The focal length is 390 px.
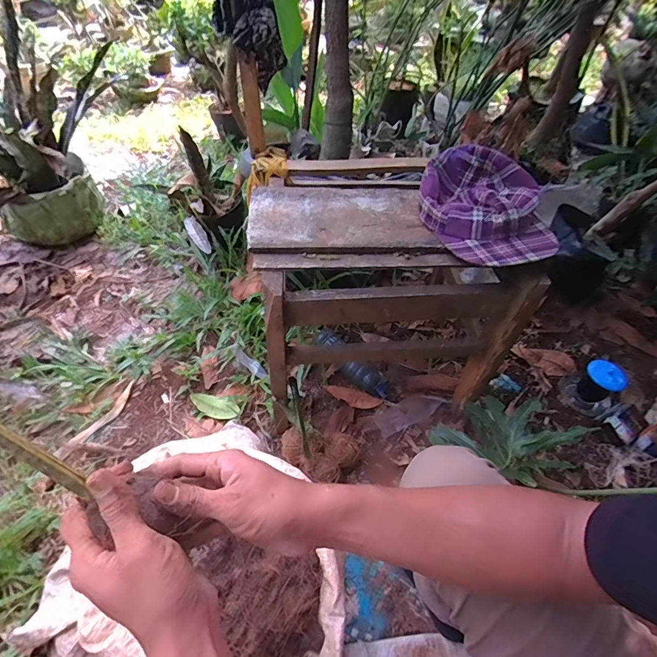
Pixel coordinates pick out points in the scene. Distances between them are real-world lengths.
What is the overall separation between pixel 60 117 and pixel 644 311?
191.1 centimetres

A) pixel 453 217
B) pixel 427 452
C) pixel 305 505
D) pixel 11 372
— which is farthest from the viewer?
pixel 11 372

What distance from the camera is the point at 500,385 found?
1.01 m

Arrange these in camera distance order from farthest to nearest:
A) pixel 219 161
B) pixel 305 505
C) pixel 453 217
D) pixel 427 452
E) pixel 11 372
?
pixel 219 161
pixel 11 372
pixel 453 217
pixel 427 452
pixel 305 505

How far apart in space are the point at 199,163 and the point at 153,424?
0.72m

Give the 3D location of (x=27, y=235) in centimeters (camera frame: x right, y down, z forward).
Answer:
(-97.4, -30.2, 127.1)

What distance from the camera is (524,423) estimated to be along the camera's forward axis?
778 mm

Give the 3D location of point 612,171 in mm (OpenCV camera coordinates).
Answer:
(869, -480, 1202)

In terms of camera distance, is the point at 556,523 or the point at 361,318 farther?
the point at 361,318

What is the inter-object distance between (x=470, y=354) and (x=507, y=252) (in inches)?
9.11

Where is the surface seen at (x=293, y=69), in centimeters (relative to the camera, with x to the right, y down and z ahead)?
(-10.3, -77.0, 116.5)

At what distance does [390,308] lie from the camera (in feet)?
2.09

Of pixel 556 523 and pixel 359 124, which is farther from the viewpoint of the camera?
pixel 359 124

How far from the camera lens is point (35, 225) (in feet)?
4.10

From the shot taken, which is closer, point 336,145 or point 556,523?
point 556,523

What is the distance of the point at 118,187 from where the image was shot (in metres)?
1.58

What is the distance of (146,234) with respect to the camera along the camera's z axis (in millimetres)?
1285

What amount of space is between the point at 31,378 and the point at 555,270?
57.70 inches

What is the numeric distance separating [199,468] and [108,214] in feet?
4.60

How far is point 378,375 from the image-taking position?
0.97m

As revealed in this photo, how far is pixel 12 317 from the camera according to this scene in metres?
1.09

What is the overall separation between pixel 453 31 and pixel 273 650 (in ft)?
7.53

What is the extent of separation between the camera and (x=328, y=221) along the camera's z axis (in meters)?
0.66
